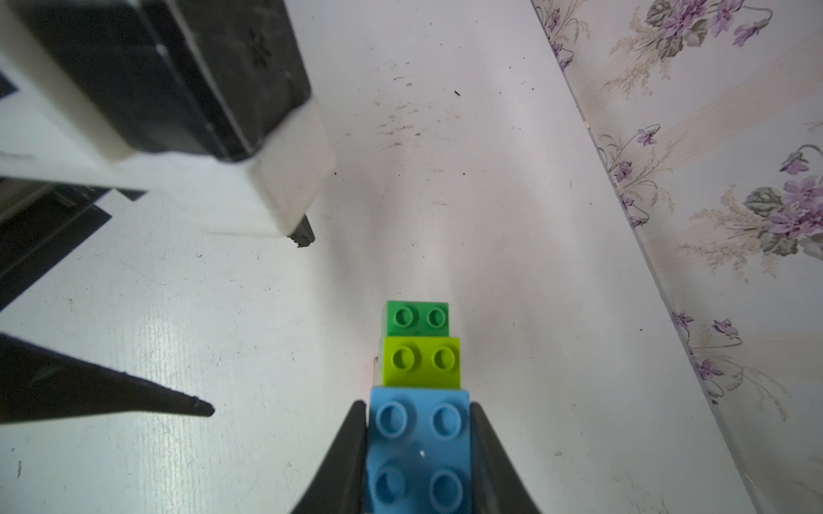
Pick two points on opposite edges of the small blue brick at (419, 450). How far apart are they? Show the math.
Real size ≈ 2.8 cm
Edge pixels: (367, 450), (470, 450)
Apparent size = 470 - 367 = 103 px
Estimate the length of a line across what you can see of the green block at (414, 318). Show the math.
Real size ≈ 2.3 cm
Edge pixels: (382, 318), (448, 318)
Apparent size = 448 - 382 = 66 px
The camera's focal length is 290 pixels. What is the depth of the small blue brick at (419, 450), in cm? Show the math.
Depth = focal length · real size / apparent size = 290 · 2.8 / 103 = 7.9 cm
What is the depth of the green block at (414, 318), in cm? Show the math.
Depth = focal length · real size / apparent size = 290 · 2.3 / 66 = 10.1 cm
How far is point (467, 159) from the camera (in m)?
0.33
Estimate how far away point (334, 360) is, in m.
0.25
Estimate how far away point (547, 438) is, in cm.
27.0
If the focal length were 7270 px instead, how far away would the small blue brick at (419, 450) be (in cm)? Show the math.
Depth = focal length · real size / apparent size = 7270 · 2.8 / 103 = 197.6 cm
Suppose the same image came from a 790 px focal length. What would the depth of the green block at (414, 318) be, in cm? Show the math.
Depth = focal length · real size / apparent size = 790 · 2.3 / 66 = 27.5 cm
